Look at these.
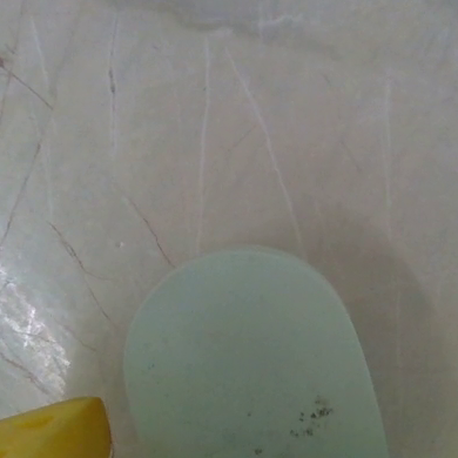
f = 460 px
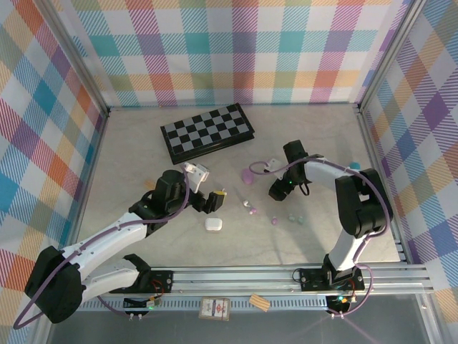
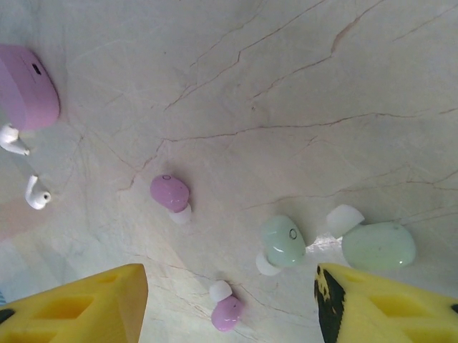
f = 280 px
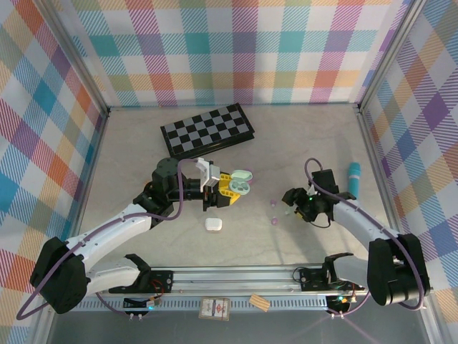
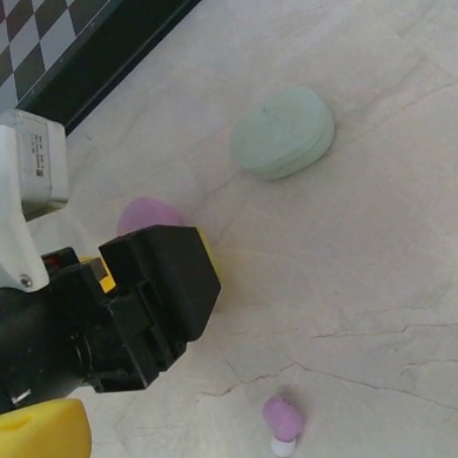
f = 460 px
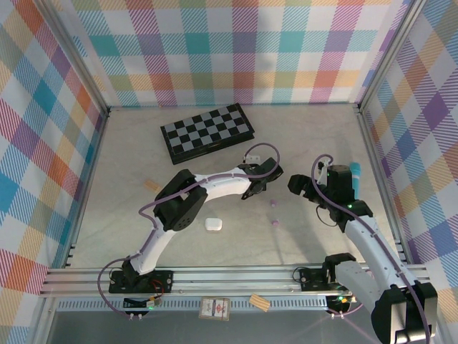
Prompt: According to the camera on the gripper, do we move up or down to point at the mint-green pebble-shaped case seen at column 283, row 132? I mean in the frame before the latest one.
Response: up

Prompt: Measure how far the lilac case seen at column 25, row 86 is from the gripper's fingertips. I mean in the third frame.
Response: 0.177 m

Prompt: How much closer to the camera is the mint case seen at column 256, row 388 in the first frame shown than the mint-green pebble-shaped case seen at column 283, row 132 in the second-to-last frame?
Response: 0.165 m

